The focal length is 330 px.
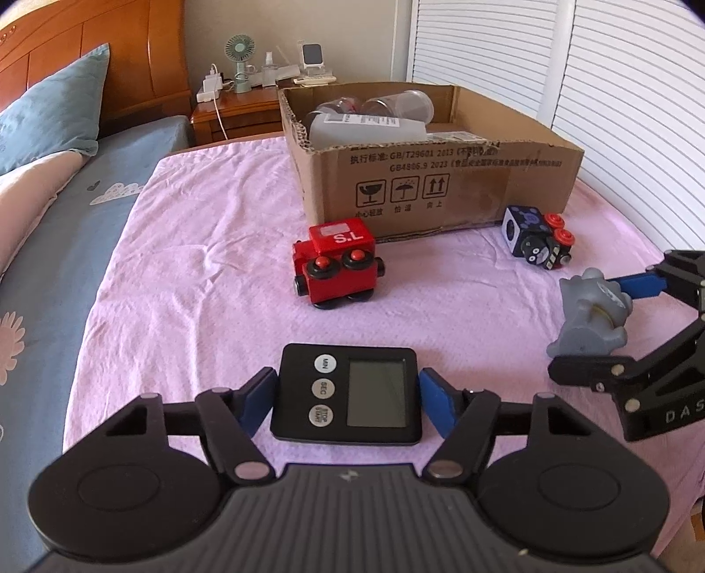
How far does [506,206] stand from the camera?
241mm

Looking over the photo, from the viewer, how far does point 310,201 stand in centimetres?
20.2

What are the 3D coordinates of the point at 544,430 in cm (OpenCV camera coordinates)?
(4.9, 3.4, 6.7)

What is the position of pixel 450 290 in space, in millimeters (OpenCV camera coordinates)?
(66, -4, 206)

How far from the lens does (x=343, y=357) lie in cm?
15.2

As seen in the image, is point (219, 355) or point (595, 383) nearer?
point (595, 383)

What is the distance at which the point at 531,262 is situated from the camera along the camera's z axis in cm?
21.9

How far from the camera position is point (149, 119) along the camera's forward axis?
0.784 m

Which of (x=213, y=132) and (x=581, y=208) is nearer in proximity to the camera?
(x=581, y=208)

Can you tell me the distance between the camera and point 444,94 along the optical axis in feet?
1.270

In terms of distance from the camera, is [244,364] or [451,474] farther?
[244,364]

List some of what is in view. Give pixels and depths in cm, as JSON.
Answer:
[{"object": "red toy train car", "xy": [337, 265], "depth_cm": 18.1}, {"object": "black digital timer", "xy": [348, 399], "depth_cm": 13.9}, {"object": "cardboard box", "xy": [441, 185], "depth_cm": 21.3}]

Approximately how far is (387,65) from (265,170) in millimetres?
1135

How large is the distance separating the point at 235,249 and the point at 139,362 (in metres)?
0.107

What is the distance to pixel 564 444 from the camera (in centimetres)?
5.9

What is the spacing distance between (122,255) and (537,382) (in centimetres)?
31.4

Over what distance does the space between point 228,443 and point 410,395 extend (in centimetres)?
9.2

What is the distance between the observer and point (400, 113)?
13.06 inches
